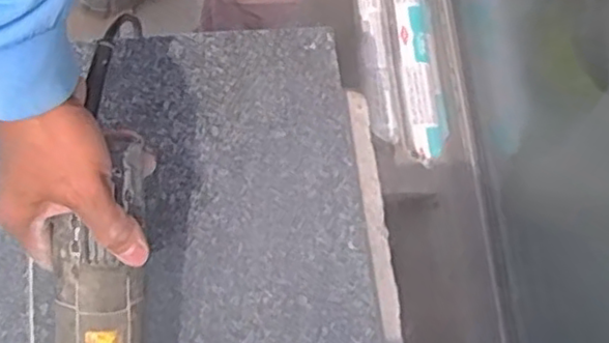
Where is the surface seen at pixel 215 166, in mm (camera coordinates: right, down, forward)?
(-70, -4, 537)

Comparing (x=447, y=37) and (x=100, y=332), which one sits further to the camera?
(x=447, y=37)

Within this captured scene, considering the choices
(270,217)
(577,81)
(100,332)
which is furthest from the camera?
(577,81)

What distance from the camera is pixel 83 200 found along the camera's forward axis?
36.8cm

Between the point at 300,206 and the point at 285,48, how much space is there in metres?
0.13

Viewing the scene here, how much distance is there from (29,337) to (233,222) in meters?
0.17

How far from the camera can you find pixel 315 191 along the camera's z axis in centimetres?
55.2

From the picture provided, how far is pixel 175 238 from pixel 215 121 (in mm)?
97

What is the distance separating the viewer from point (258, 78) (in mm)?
553

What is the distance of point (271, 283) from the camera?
0.54 m

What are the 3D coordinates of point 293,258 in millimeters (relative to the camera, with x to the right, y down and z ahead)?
(-12, 65, 542)

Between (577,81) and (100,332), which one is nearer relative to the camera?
(100,332)

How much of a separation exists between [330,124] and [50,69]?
265 millimetres

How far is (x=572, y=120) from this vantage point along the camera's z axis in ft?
3.04

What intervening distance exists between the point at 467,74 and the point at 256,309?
54.1 cm

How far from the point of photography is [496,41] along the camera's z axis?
3.084ft

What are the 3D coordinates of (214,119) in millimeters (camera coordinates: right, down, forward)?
(-72, -41, 540)

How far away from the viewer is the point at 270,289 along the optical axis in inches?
21.06

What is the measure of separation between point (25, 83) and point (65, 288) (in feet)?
0.44

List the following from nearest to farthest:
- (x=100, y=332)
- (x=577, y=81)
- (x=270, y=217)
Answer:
(x=100, y=332) → (x=270, y=217) → (x=577, y=81)

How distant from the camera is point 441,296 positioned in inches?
42.45

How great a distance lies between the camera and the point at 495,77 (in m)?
0.95
